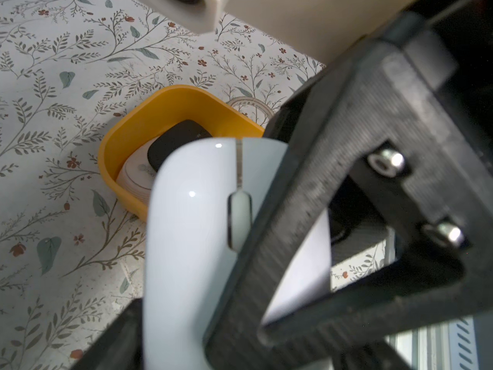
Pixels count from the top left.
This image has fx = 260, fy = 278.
To point the jaws dead-on at the white mouse at (x=191, y=257), how much should they move horizontally and vertically in the end effector's frame?
1.3 cm left, then 3.2 cm up

